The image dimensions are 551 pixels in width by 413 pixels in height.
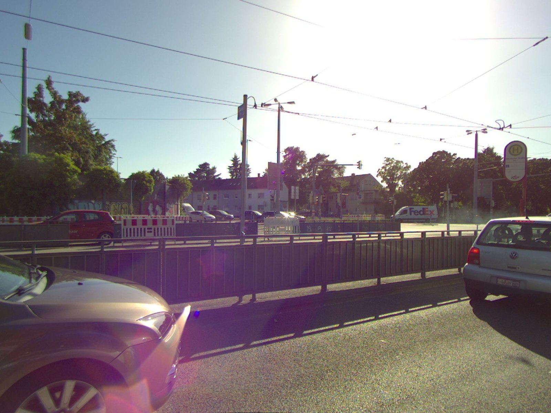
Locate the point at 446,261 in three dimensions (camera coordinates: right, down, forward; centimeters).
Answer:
(394, 123, 811)

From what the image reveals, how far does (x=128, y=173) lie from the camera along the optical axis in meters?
23.7

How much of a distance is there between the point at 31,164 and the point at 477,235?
2183cm

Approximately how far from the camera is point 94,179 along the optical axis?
21.0m

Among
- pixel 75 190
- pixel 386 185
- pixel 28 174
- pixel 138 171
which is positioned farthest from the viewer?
pixel 386 185

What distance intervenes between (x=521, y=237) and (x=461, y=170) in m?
65.4

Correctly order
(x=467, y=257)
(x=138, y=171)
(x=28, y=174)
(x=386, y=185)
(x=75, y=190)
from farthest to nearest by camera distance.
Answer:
(x=386, y=185) > (x=138, y=171) > (x=75, y=190) > (x=28, y=174) > (x=467, y=257)

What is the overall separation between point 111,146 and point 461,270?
52439mm

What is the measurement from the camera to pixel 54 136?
2353cm

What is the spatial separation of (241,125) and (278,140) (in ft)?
99.8

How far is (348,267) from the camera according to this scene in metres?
6.39

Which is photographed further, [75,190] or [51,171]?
[75,190]

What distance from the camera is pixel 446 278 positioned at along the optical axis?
24.5ft

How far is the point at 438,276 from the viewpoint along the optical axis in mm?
7471

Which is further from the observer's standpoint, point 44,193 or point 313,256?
point 44,193

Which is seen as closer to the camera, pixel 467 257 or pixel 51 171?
pixel 467 257

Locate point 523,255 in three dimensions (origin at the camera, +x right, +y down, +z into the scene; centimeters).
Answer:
(371, 70, 531)

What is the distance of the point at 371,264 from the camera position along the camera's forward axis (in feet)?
22.0

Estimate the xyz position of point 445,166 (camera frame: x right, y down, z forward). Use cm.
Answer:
(3272, -736, 6769)

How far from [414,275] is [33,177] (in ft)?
66.0

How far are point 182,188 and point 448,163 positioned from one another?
6977 cm

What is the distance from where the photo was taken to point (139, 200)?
24.3 metres

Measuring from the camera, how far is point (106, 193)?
22.1 meters
